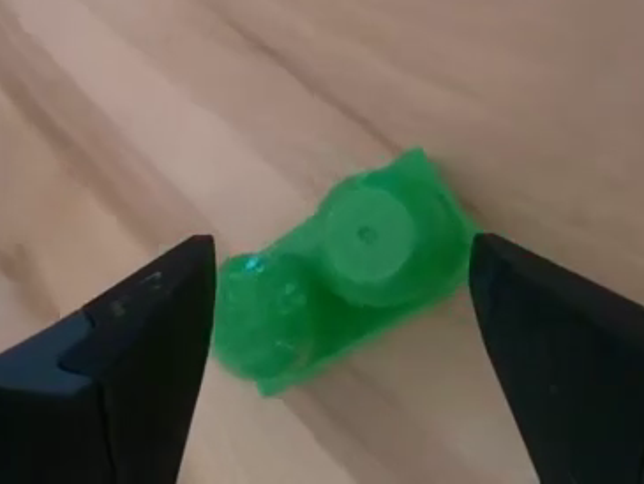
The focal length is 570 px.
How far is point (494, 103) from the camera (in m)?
0.138
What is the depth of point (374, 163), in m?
0.149
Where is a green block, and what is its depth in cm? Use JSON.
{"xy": [369, 262], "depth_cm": 11.1}
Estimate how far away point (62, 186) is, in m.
0.196
